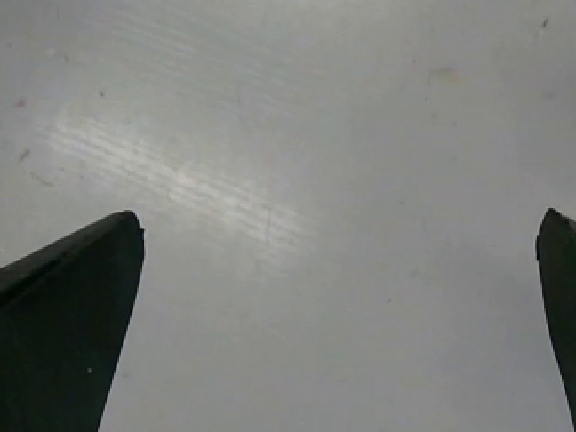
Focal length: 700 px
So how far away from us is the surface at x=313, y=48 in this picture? Approximately 12.5 inches
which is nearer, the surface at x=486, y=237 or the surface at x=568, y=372 The surface at x=568, y=372
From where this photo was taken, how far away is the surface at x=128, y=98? Approximately 13.9 inches
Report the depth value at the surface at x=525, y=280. Approximately 12.0 inches
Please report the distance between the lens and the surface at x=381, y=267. Approximately 12.8 inches
